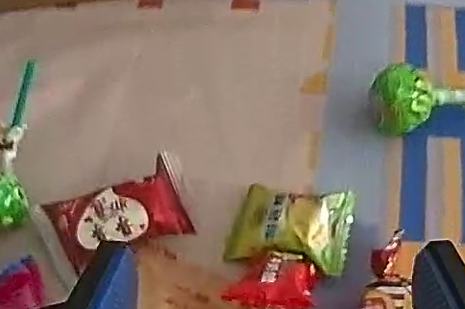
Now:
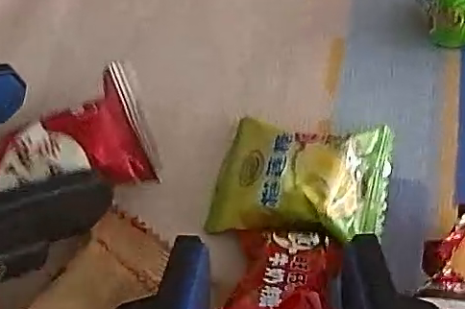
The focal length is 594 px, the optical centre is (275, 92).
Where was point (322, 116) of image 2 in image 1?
[306, 182]
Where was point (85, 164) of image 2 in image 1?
[144, 218]
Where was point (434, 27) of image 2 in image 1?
[382, 121]
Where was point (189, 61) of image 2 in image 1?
[212, 147]
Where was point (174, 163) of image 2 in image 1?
[204, 217]
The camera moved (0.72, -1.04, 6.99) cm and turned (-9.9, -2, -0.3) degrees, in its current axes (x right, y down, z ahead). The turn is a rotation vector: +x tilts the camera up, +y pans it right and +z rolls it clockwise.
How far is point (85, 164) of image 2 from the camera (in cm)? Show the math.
Match in image 1: (144, 218)
Lens distortion: too large to triangulate
Depth by eye ≈ 13.7 cm
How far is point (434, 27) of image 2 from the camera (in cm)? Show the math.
Match in image 1: (382, 121)
Lens distortion: too large to triangulate
Depth by eye ≈ 14.8 cm
